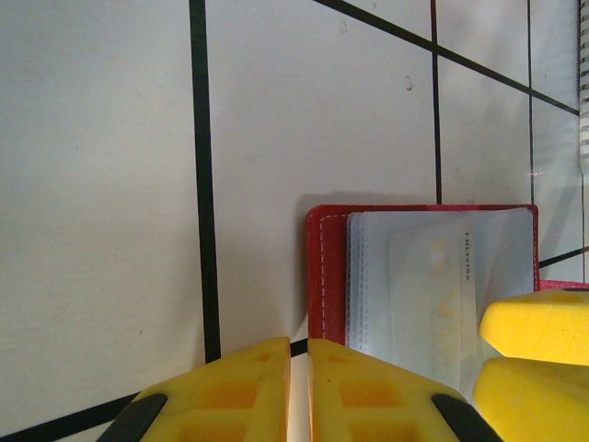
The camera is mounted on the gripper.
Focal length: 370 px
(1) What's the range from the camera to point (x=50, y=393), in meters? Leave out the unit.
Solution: 0.065
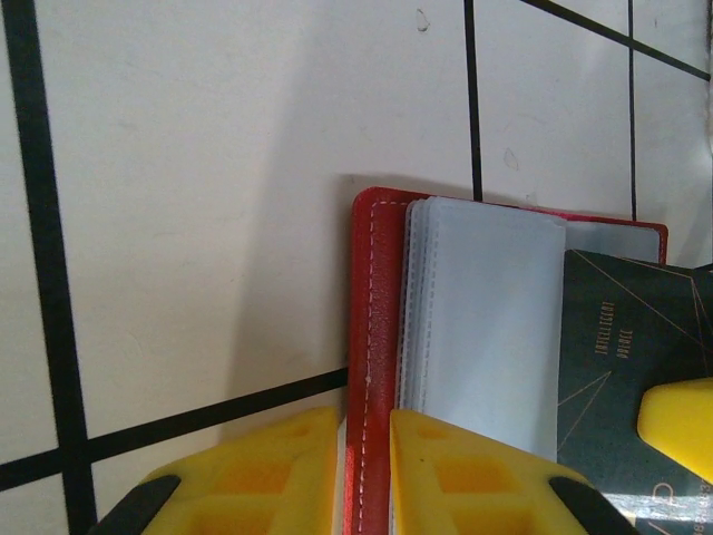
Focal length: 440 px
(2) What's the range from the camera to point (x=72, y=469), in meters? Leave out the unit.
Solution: 0.068
